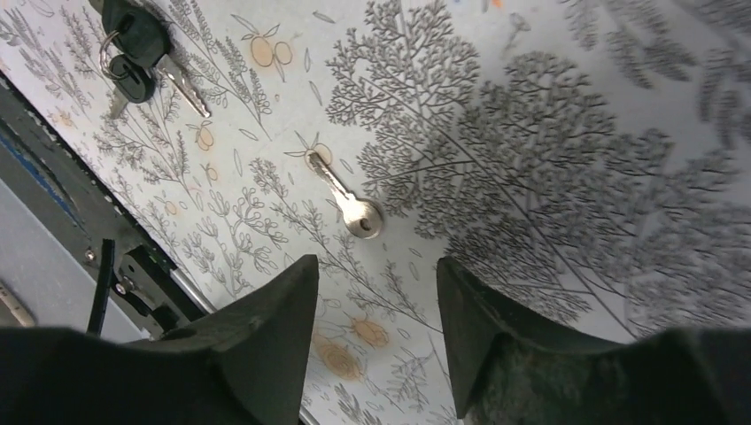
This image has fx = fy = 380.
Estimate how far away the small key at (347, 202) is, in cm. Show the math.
Physical size ≈ 3.9 cm
Edge pixels: (313, 168), (378, 233)
Apparent size = √((378 - 313)² + (233 - 168)²) = 92 px
Distance = focal length · physical size / apparent size = 380 · 3.9 / 92 = 16.1 cm
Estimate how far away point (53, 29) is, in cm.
20.9
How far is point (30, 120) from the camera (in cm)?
26.5
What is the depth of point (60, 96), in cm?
23.5
